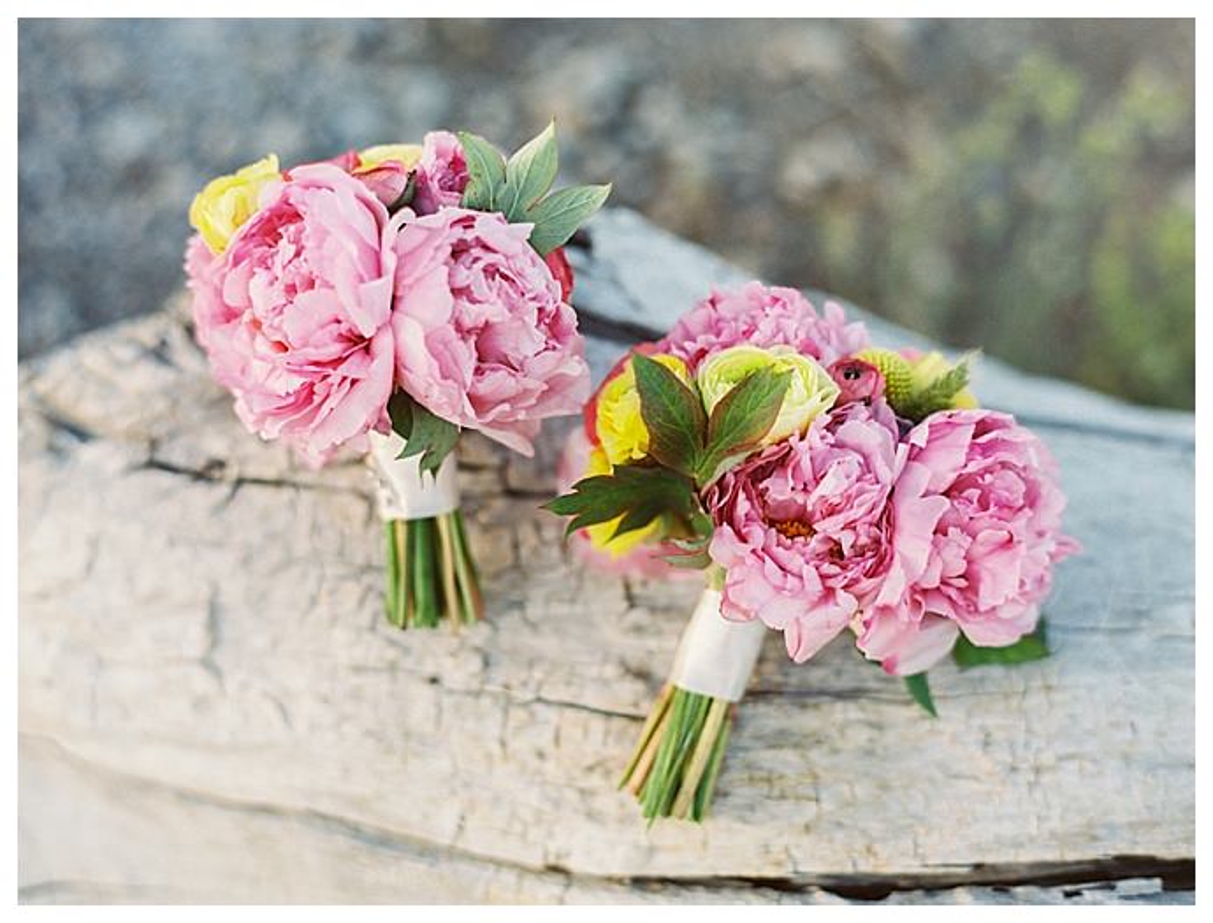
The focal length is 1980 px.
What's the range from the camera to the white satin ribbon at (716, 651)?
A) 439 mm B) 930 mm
B) 930 mm
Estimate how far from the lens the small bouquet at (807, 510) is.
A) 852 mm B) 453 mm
A) 852 mm
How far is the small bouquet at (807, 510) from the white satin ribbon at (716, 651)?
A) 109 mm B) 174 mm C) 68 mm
A) 109 mm
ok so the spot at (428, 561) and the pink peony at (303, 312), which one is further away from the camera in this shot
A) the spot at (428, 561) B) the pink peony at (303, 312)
A) the spot at (428, 561)
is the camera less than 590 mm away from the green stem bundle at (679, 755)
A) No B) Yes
A) No
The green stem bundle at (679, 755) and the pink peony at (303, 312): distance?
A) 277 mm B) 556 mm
A) 277 mm
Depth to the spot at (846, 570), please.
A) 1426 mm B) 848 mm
B) 848 mm
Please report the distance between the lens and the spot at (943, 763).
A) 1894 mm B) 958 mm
B) 958 mm
